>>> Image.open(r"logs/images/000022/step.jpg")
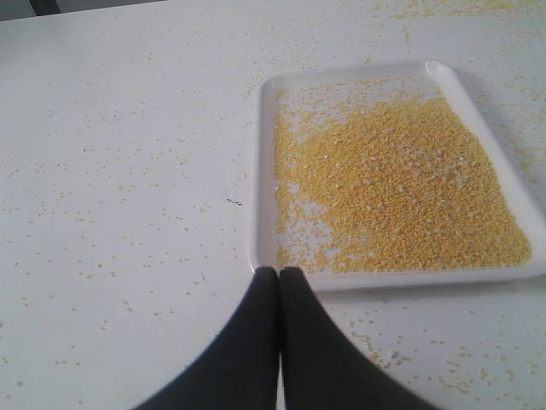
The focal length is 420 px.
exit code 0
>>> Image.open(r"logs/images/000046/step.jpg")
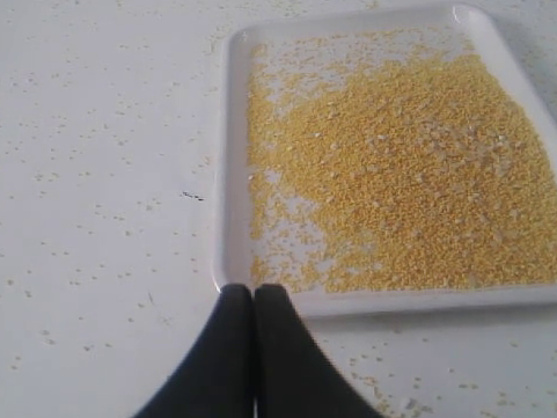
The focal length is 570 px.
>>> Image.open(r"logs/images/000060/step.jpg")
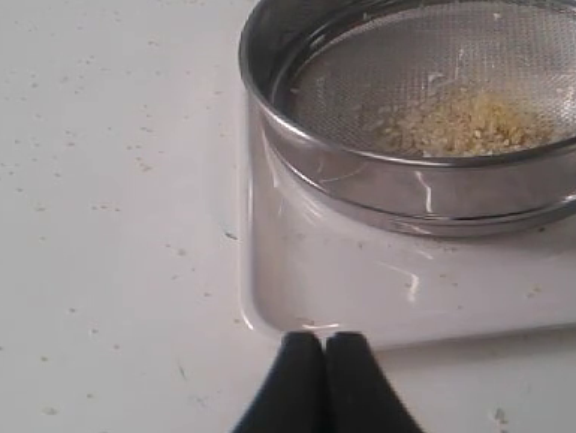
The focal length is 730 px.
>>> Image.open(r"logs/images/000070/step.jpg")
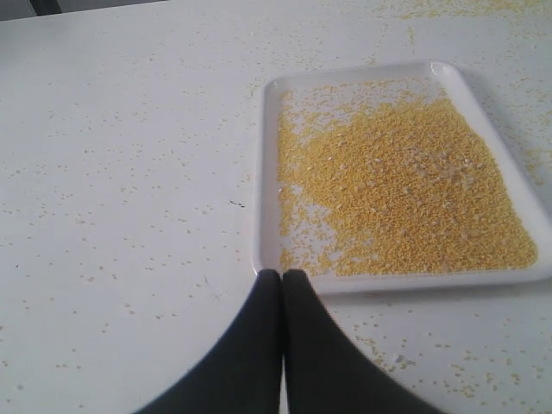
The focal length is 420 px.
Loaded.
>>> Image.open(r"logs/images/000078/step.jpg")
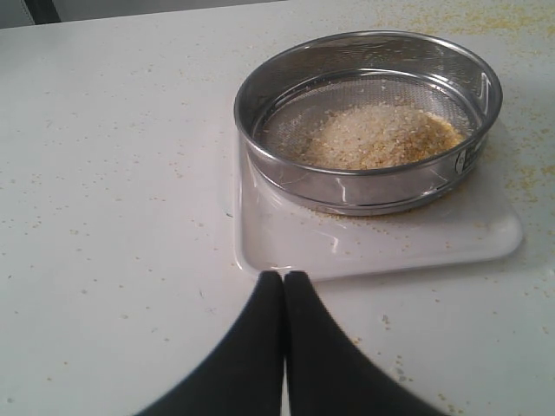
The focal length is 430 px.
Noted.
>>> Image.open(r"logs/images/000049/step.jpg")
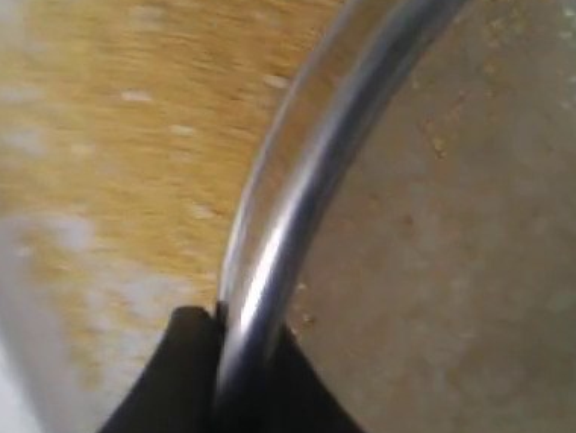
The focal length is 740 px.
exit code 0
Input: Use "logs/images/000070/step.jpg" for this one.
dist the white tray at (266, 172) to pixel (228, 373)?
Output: It's about 27.9 centimetres.
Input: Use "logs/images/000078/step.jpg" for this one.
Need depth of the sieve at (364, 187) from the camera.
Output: About 28.1 centimetres from the camera.
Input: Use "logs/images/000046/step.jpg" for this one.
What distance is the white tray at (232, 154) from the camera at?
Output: About 34.3 centimetres from the camera.
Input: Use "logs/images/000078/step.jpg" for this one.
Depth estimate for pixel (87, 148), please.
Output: It's roughly 41.3 centimetres from the lens.
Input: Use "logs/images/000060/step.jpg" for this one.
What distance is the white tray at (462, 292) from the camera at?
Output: Depth: 29.6 centimetres.
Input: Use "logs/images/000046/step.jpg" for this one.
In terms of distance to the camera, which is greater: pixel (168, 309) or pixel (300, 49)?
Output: pixel (300, 49)
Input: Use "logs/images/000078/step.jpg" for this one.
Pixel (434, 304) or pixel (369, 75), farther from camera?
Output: The more distant is pixel (369, 75).
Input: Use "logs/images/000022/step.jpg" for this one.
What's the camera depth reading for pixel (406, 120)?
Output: Pixel (406, 120) sits about 37.2 centimetres away.
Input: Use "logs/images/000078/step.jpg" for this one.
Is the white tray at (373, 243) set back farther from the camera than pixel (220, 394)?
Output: Yes
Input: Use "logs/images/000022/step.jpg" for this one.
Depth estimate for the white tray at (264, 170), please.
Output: The camera is 34.6 centimetres from the white tray at (264, 170).
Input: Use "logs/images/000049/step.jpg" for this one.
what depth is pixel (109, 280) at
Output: 19.7 centimetres.
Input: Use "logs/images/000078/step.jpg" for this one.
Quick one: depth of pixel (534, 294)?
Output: About 26.3 centimetres from the camera.
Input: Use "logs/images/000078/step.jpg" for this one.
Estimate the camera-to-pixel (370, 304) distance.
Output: About 26.5 centimetres.
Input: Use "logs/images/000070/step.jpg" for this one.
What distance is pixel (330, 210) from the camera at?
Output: I'd estimate 30.9 centimetres.
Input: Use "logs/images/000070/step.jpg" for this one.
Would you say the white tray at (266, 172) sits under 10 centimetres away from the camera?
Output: No
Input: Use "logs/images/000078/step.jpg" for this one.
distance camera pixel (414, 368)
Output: Approximately 23.4 centimetres.
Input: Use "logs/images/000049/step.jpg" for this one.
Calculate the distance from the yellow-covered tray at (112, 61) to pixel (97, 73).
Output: Roughly 0.5 centimetres.
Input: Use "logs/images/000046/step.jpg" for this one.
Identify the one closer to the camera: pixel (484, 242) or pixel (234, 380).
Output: Pixel (234, 380), it seems.
